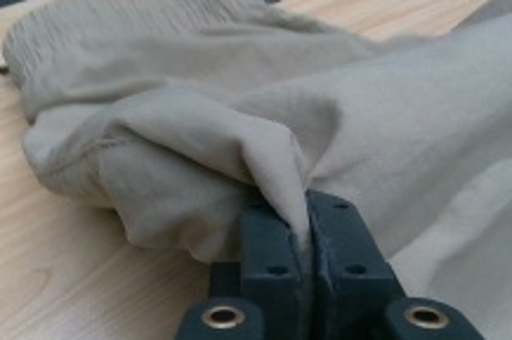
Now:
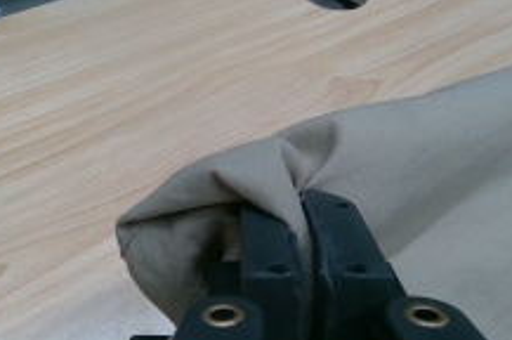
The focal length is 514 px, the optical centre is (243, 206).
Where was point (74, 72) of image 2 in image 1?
hidden
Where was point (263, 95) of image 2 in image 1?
hidden
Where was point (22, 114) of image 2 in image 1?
out of view
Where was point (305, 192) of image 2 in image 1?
moved
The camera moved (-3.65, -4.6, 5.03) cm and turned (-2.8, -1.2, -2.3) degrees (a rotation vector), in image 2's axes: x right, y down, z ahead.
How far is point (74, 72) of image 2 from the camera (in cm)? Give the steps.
Same point in image 1: hidden, so can't triangulate
Estimated depth ≈ 30.3 cm
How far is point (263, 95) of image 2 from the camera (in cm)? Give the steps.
Same point in image 1: hidden, so can't triangulate
Estimated depth ≈ 30.1 cm
